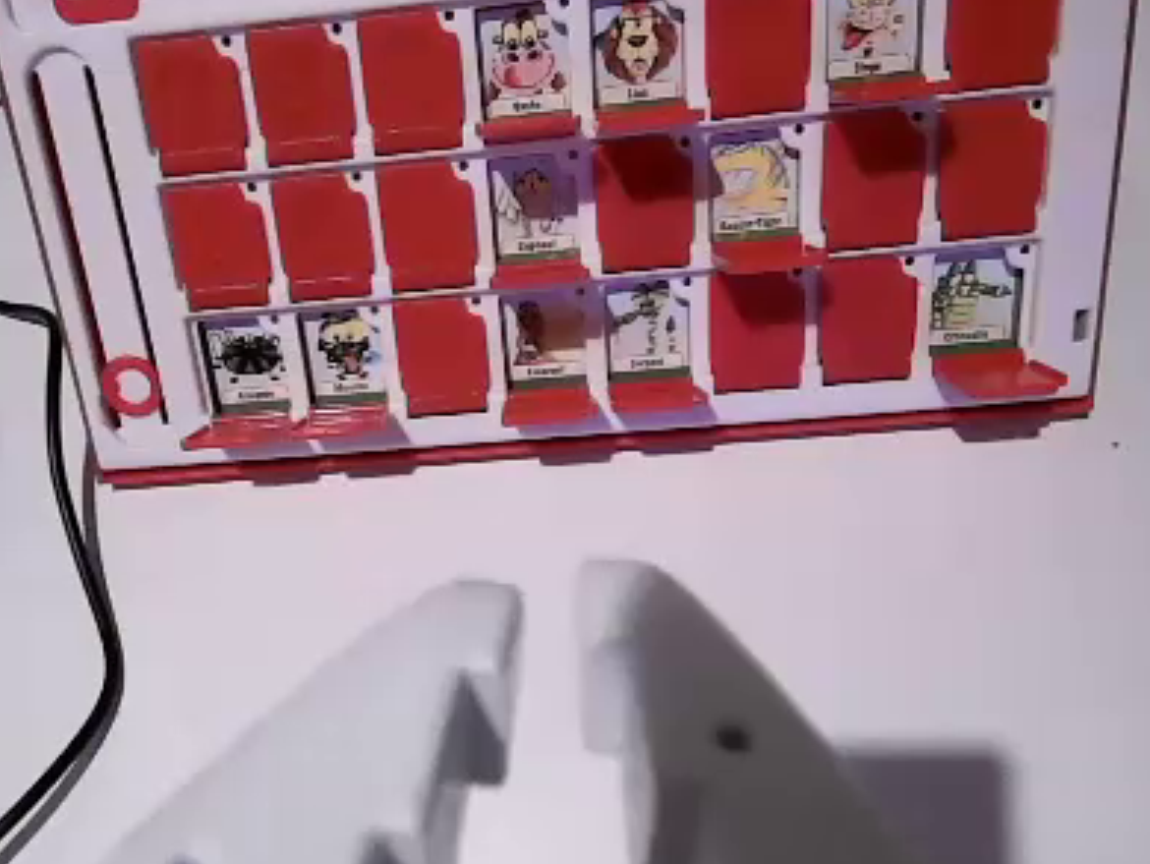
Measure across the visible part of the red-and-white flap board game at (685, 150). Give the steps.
Real size ≈ 30.7 cm
Opposite edges: (19, 150), (1116, 150)
Size in pixels = 1116 − 19 = 1097 px
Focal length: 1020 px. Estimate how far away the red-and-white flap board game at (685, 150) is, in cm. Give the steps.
Distance from the camera = focal length × real size ÷ size in pixels = 1020 × 30.7 ÷ 1097 = 28.5 cm
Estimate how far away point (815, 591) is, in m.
0.30
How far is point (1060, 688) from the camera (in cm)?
27.8
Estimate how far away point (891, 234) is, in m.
0.29
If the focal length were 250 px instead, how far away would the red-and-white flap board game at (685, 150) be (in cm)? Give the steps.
Distance from the camera = focal length × real size ÷ size in pixels = 250 × 30.7 ÷ 1097 = 7.0 cm
